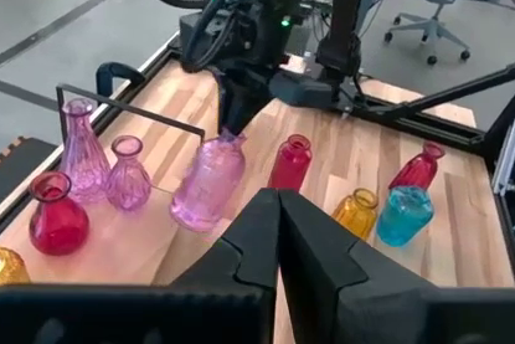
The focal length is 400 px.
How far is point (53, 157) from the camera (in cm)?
63.7
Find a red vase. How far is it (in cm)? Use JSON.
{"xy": [58, 221], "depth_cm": 45.8}
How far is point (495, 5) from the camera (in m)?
4.45
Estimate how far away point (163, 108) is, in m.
0.79
